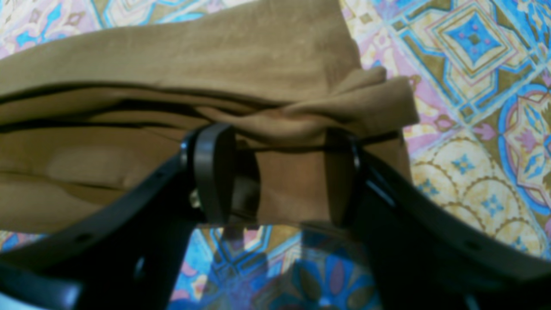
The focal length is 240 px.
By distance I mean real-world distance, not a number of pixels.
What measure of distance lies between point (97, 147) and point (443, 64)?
21.9 centimetres

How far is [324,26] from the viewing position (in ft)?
0.470

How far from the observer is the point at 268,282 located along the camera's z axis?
0.135 meters

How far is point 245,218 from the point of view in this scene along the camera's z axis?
0.427 feet

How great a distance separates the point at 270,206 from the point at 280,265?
4.0 cm

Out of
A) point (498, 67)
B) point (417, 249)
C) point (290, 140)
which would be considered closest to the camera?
point (417, 249)

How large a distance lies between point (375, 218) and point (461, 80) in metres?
0.137

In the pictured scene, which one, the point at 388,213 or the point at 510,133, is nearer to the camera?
the point at 388,213

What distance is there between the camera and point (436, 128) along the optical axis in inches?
5.85

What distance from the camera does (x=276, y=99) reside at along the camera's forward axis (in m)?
0.114

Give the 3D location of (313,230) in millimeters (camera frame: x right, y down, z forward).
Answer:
(22, 42, 134)

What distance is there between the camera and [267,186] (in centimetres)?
12.4

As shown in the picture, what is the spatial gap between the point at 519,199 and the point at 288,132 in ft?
0.485

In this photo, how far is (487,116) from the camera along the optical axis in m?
0.150

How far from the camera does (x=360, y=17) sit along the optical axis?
164mm

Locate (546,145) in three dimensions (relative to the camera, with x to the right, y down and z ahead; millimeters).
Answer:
(171, -6, 145)

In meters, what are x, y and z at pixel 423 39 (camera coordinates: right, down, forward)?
(0.102, -0.079, 0.161)

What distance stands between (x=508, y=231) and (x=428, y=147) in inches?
2.58

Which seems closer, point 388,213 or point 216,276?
point 388,213

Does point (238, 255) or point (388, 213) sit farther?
point (238, 255)

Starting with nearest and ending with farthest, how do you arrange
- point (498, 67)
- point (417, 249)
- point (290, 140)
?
point (417, 249) → point (290, 140) → point (498, 67)

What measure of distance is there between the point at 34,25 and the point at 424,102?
0.937ft

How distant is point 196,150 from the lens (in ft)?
0.272
